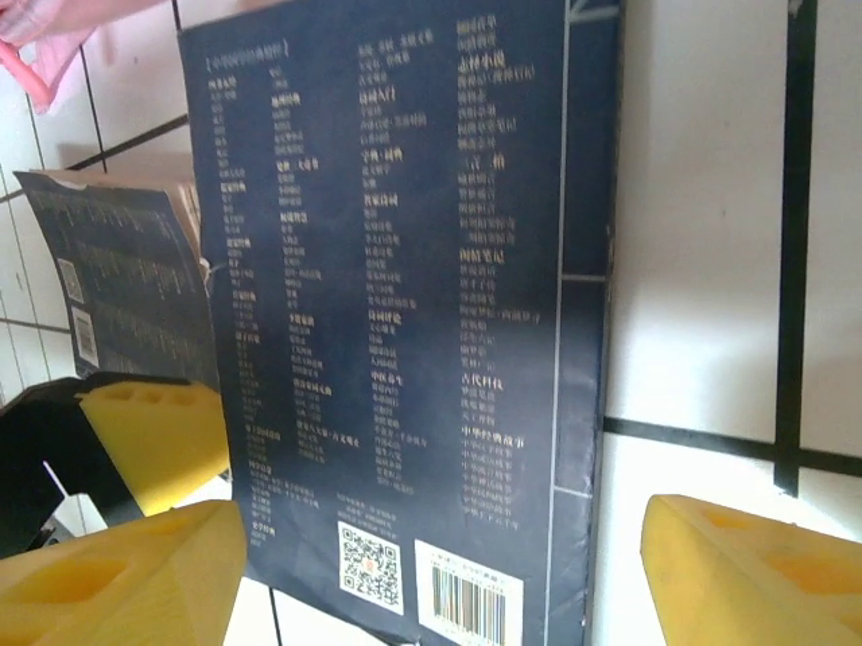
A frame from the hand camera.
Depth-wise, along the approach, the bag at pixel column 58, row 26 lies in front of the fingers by 5.9in.
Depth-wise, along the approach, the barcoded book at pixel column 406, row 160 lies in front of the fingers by 2.5in.
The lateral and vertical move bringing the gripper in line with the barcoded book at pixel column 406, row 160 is 0.3in left and 2.0in up.
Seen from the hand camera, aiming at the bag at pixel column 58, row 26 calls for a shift up.
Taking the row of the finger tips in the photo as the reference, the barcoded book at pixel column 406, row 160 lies above it.
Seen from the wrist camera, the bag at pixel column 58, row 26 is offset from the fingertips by 5.4in left.
